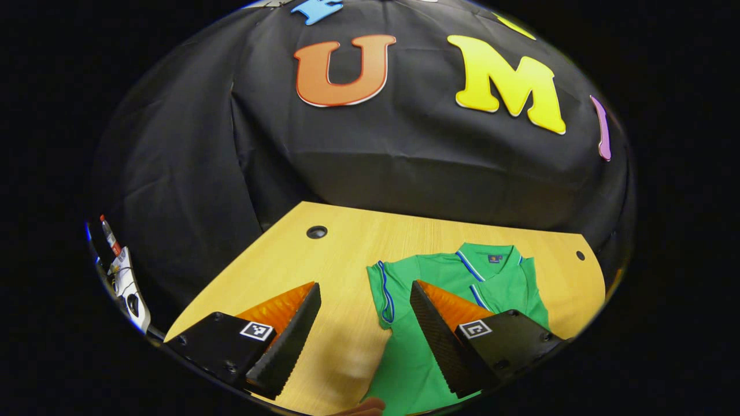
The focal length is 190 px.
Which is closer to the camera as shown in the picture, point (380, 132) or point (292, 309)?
point (292, 309)

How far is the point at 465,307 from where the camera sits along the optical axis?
0.09 meters

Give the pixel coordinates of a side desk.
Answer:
(124, 277)

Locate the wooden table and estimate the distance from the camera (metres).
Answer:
(341,248), 0.388 metres

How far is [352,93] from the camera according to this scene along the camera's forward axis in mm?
364

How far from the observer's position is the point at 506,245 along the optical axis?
0.37 meters

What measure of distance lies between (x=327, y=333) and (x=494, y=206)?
1.616 ft

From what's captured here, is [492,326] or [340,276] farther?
[340,276]

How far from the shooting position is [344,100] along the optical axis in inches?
14.82

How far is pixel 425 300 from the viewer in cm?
11.2

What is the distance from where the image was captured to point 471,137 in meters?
0.34

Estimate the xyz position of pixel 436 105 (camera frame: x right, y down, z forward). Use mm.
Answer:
(151, -269, 330)

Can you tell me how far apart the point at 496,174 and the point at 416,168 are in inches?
8.16

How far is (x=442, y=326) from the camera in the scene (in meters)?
0.08

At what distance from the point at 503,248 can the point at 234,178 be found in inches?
32.60

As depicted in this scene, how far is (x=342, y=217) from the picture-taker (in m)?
0.50

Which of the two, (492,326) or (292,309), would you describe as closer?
(492,326)

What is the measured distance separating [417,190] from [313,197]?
31.5 cm

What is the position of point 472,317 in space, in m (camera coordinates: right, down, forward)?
(0.061, 0.071, 0.079)
